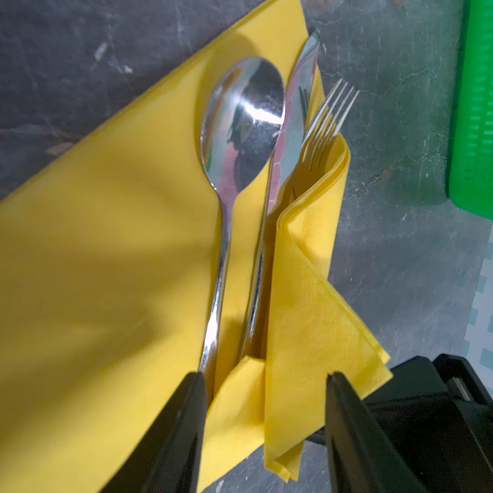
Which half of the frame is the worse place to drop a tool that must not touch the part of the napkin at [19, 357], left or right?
Left
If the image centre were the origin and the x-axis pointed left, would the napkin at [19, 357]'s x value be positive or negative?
Positive
